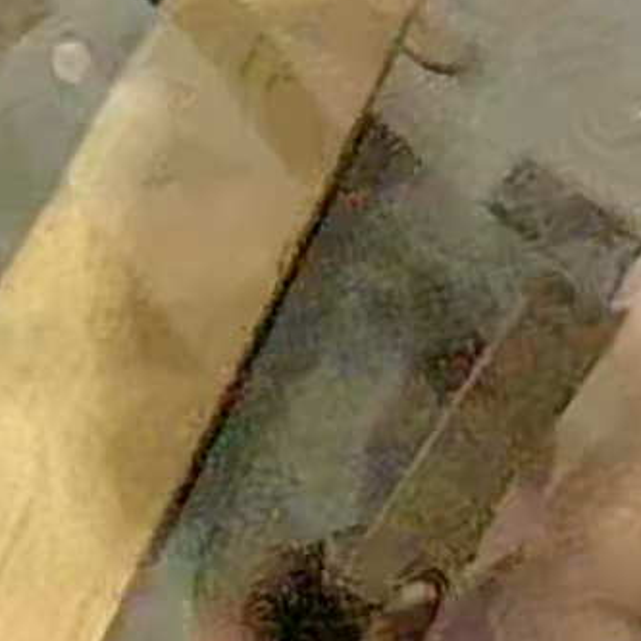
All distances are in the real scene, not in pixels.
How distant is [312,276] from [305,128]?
68mm

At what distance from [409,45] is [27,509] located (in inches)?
10.68

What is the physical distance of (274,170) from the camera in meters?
0.620

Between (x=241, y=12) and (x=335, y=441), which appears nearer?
(x=335, y=441)

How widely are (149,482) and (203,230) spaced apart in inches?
4.45

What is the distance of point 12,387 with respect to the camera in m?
0.575

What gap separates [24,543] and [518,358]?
217mm

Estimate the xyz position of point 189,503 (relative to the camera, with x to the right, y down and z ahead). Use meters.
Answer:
(-0.054, 0.076, 0.579)

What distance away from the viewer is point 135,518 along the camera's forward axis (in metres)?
0.571

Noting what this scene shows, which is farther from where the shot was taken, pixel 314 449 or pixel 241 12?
pixel 241 12

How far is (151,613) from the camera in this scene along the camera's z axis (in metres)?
0.563

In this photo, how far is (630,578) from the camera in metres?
0.558

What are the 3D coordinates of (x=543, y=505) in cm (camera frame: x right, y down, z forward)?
(9.1, 7.6, 57.0)

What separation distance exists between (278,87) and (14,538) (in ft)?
0.761

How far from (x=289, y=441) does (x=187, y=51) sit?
19.4 centimetres

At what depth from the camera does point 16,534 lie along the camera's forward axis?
1.843ft

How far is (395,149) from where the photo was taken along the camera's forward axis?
63.6 centimetres

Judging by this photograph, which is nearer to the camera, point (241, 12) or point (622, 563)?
point (622, 563)

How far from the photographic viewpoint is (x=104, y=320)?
0.590 meters

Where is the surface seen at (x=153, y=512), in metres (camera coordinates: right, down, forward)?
(-0.068, 0.079, 0.572)

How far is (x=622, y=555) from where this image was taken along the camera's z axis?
561mm
